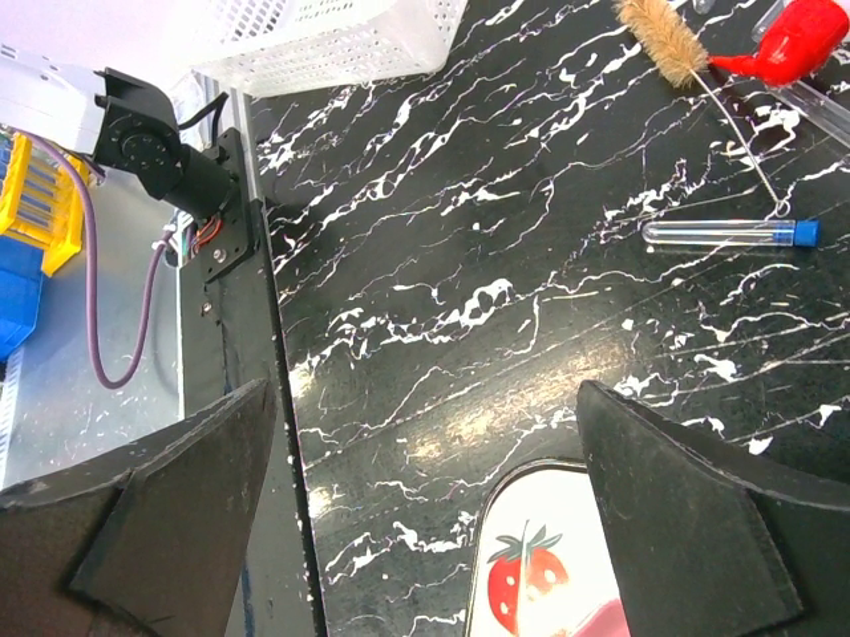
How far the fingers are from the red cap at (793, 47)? 10.9 in.
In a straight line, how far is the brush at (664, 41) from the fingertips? 12.4 in.
